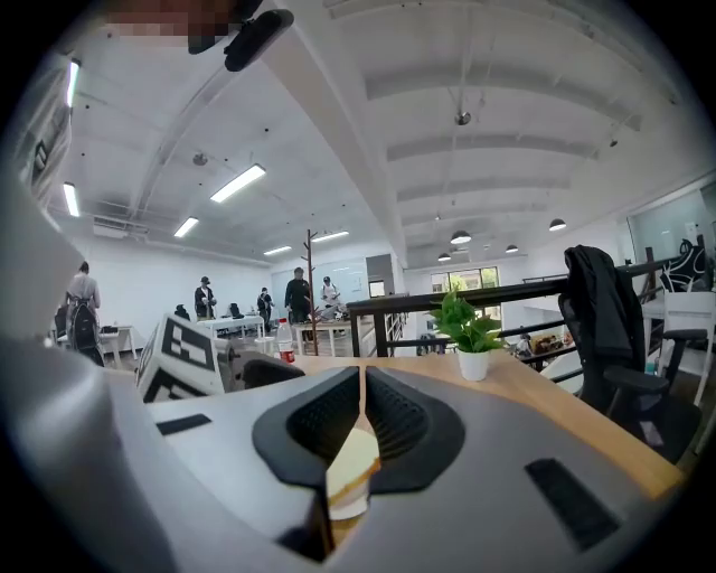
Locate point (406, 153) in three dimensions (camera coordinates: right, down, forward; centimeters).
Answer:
(86.0, -255.6, 276.2)

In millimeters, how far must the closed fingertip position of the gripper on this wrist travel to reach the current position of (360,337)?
890

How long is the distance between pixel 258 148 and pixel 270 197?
5.324 feet

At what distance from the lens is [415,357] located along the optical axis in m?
0.711

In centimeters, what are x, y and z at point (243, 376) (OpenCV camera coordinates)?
(-14.8, 11.4, 17.0)

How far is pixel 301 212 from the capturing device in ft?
15.319

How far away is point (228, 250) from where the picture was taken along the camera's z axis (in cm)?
532.0

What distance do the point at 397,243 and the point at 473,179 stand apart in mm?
2652

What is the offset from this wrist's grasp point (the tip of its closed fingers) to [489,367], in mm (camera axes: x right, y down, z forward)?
(452, 236, 372)

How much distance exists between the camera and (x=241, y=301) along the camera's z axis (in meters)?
5.634

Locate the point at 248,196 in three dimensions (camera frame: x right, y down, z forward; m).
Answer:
(-2.790, -2.188, 3.441)

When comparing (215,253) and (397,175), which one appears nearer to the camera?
(397,175)

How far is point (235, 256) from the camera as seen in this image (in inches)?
215.50

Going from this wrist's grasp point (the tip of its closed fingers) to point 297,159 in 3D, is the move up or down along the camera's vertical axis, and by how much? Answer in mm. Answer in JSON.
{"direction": "up", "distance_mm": 2441}

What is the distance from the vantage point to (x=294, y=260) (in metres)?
6.276

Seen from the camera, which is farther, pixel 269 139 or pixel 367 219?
pixel 367 219

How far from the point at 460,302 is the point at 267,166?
3879mm

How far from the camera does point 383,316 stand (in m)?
0.888

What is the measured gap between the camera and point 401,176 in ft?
11.393

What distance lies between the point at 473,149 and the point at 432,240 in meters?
4.157

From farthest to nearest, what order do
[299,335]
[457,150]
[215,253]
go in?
1. [215,253]
2. [457,150]
3. [299,335]

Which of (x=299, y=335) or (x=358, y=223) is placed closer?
(x=299, y=335)

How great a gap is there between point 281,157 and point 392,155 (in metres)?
2.115

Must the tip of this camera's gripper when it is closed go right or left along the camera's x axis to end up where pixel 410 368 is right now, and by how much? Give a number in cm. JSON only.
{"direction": "right", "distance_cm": 19.2}

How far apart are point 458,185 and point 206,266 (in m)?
8.187

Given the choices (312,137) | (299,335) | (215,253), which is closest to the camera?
(299,335)

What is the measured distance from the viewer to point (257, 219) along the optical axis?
15.242ft
